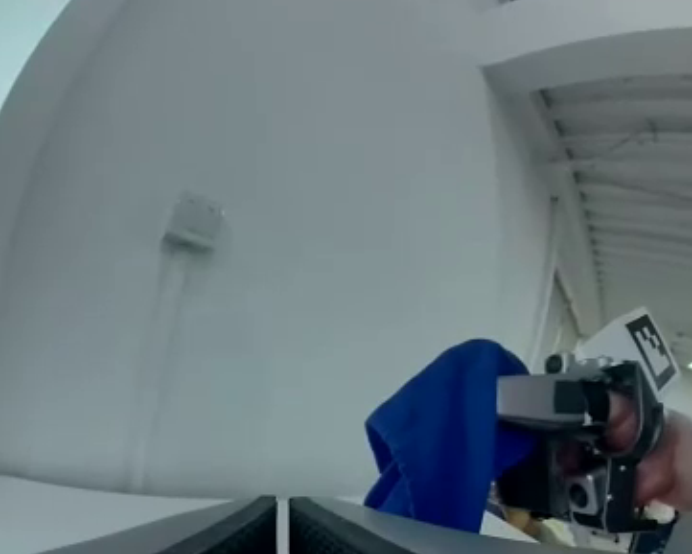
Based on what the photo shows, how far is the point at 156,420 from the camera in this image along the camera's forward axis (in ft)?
1.281

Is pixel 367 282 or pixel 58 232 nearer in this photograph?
pixel 58 232

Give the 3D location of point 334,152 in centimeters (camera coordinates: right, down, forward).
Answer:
(-1.9, -27.8, 65.6)

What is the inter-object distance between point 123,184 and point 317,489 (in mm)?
810

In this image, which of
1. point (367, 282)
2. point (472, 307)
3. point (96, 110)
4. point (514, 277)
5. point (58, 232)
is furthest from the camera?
point (514, 277)

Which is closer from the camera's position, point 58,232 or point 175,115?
point 58,232

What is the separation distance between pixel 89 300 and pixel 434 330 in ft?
2.933

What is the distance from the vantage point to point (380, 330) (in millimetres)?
752

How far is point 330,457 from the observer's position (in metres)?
0.653

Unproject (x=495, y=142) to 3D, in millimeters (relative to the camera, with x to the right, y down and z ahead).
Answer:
(628, -574, 1202)

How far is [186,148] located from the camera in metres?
0.452

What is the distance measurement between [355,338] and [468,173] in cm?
73.7

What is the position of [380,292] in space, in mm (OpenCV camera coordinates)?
(87, 37, 748)

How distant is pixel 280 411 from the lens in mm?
559

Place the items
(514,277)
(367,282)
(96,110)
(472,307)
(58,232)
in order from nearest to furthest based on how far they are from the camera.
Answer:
(58,232)
(96,110)
(367,282)
(472,307)
(514,277)

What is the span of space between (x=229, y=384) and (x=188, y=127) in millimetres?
477

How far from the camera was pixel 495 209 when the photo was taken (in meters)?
1.188

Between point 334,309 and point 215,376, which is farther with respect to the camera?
point 334,309

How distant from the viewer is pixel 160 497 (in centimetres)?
34.7

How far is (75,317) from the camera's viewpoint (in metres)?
0.322

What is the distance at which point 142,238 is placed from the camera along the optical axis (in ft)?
1.321

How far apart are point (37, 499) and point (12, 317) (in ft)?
0.982

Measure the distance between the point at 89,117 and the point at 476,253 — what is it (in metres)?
1.140
